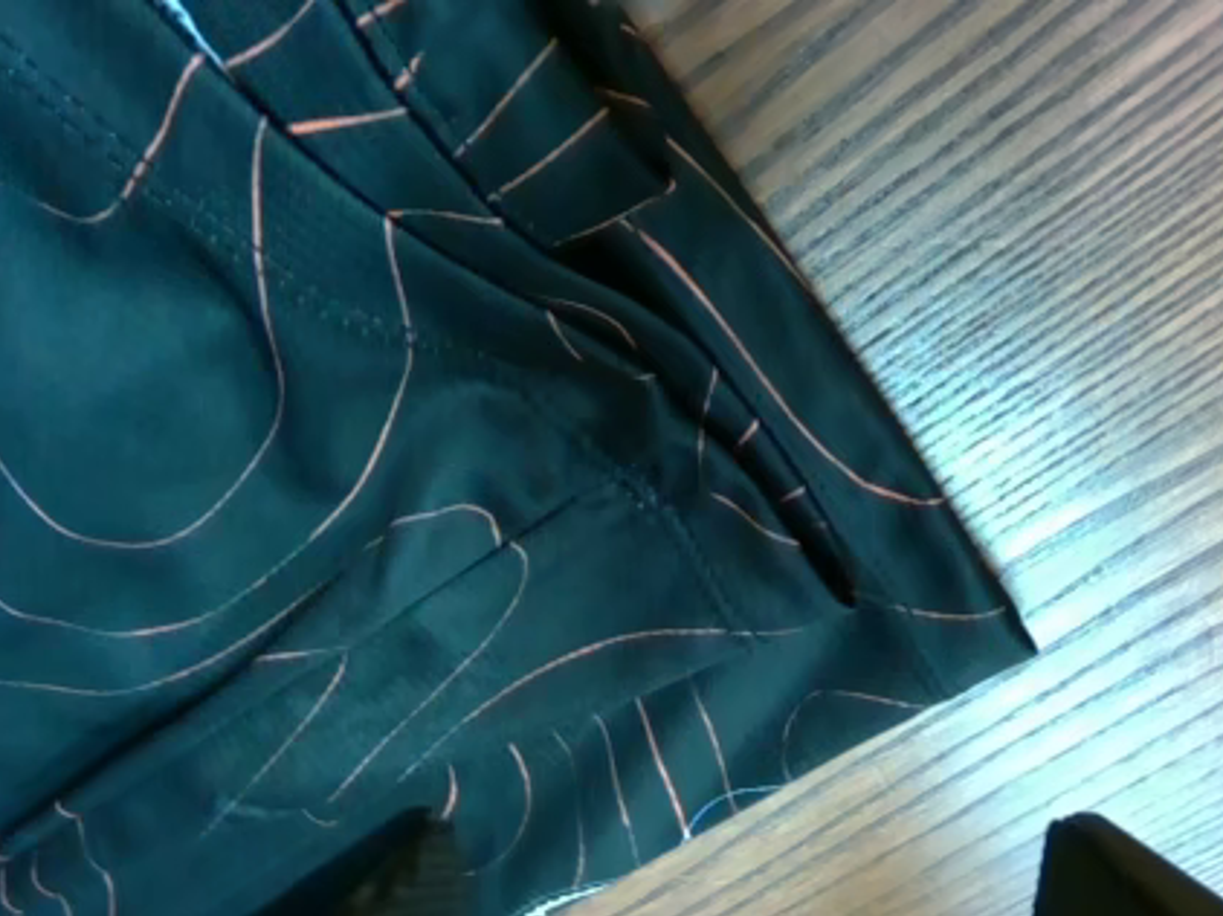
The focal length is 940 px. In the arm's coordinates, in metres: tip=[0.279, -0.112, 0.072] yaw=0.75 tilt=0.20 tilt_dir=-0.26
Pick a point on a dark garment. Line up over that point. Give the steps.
Dark garment: pixel (386, 497)
Going straight down, the gripper lands at: (704, 495)
Offset right in the image ≈ -0.051 m
Offset up in the image ≈ 0.001 m
Image right, in the arm's axes = (cos(yaw), sin(yaw)) = (cos(0.75), sin(0.75)) = (0.732, 0.682)
Image up, in the arm's axes = (-sin(yaw), cos(yaw)) = (-0.682, 0.732)
Move = offset right × image right + offset up × image up = -0.051 × (0.732, 0.682) + 0.001 × (-0.682, 0.732) = (-0.038, -0.034) m
Target = tip + move = (0.279, -0.112) + (-0.038, -0.034) = (0.241, -0.146) m
Length of the move = √((-0.038)² + (-0.034)²) = 0.051 m
Lined up before the move (within 0.02 m)? 0.051 ≥ 0.02, so no
